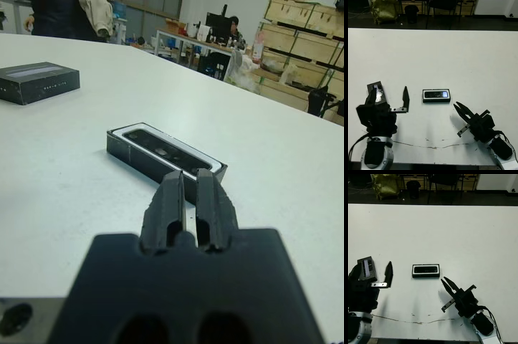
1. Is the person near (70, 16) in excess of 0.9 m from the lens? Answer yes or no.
Yes
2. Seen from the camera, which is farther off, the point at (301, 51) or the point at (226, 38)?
The point at (226, 38)
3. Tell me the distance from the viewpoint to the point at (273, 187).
0.22 m
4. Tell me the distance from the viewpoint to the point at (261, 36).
3.03 m
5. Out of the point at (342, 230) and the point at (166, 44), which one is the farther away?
The point at (166, 44)
